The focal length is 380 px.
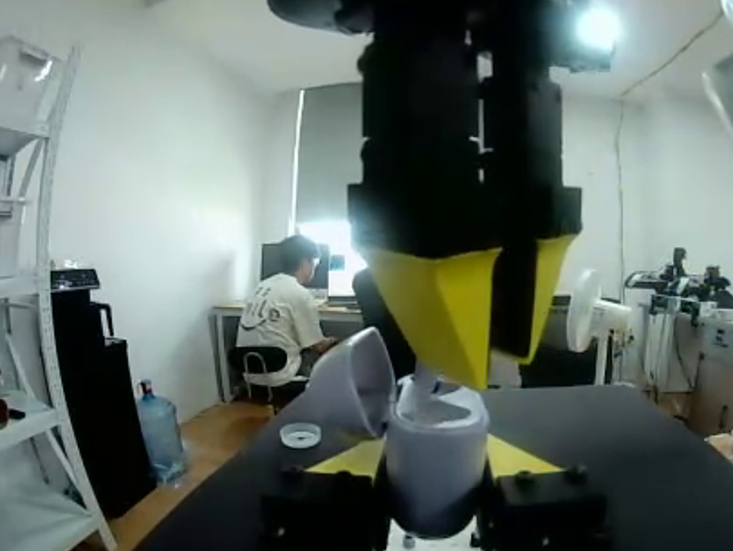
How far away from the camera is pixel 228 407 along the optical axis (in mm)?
2494

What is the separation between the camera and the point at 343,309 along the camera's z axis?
92.27 inches

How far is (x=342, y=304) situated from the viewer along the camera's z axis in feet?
8.31

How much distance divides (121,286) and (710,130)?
4.41 metres

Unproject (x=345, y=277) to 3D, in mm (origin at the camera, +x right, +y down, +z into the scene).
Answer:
(-158, 13, 2875)

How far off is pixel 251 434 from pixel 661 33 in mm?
3555

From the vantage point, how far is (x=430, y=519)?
69 millimetres

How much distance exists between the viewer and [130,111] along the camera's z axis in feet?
5.59

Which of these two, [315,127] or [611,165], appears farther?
[315,127]

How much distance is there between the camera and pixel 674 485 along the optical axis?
0.916 feet

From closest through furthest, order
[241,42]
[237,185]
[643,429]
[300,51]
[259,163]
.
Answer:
1. [643,429]
2. [241,42]
3. [300,51]
4. [237,185]
5. [259,163]

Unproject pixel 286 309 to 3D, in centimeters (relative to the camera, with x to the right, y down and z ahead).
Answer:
(-40.2, 16.6, 186.0)

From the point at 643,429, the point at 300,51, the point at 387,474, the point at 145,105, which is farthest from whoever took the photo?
the point at 300,51

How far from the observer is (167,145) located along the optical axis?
6.702 ft

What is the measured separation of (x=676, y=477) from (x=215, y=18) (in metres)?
2.76

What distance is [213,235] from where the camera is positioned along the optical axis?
2572 millimetres

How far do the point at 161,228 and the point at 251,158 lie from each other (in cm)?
115.1

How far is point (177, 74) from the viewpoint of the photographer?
78.83 inches

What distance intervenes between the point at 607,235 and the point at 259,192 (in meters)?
2.87

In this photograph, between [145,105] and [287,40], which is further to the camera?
[287,40]

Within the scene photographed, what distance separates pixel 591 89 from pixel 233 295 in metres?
3.31

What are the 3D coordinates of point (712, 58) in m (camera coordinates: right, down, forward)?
(2.218, -1.559, 1.430)

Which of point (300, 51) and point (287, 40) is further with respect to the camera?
point (300, 51)
